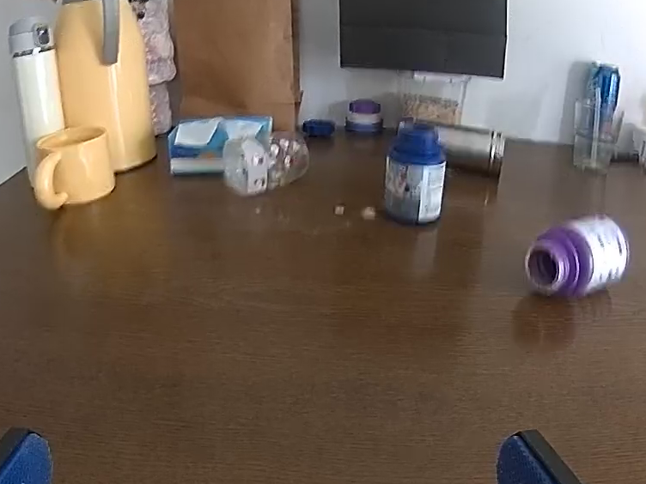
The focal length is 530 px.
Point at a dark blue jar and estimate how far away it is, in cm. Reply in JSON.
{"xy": [416, 173], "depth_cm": 51.1}
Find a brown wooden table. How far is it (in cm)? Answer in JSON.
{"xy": [191, 335], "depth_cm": 37.7}
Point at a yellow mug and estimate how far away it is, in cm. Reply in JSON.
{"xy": [72, 167], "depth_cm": 58.2}
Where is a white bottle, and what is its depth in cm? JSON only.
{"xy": [36, 86], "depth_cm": 59.6}
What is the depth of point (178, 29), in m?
0.811
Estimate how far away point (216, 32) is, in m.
0.793
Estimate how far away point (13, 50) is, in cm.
56.9
